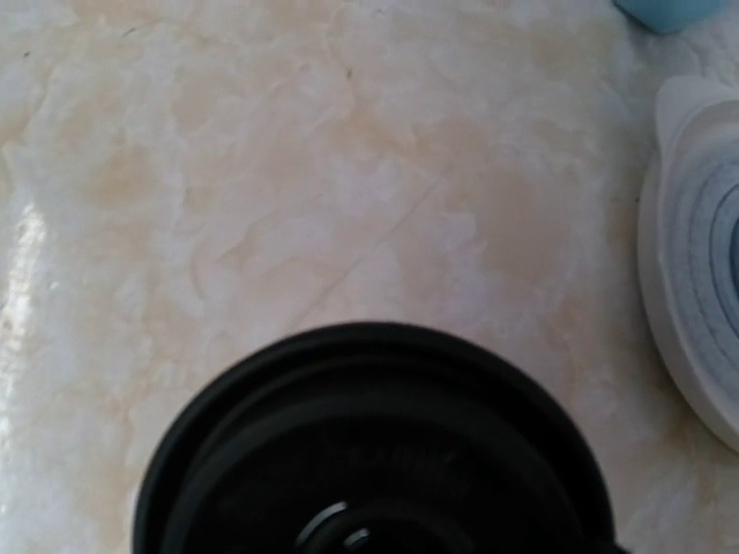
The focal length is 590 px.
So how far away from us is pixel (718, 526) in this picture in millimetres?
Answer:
230 mm.
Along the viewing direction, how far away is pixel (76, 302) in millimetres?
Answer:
207 mm.
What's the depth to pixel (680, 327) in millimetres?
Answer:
232 mm.
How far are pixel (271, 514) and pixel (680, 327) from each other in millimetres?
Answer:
209 mm.
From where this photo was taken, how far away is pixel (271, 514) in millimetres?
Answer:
86 mm.
